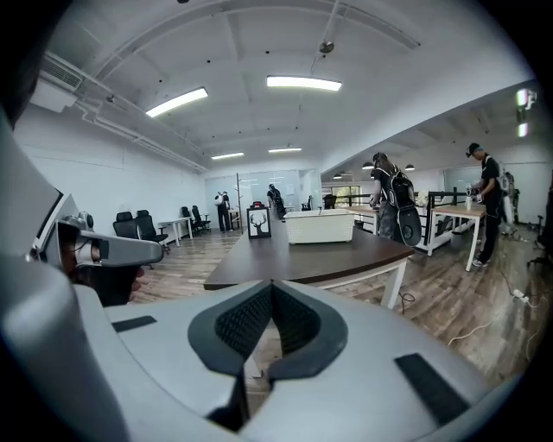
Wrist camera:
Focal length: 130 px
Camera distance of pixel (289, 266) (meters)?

Approx. 0.441 m

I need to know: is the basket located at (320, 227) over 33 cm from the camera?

Yes

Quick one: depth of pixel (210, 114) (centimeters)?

Approx. 299.8 cm

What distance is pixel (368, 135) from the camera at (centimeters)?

Approx. 243.2 cm

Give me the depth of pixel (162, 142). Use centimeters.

Approx. 284.0 cm

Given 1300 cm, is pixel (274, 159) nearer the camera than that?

Yes

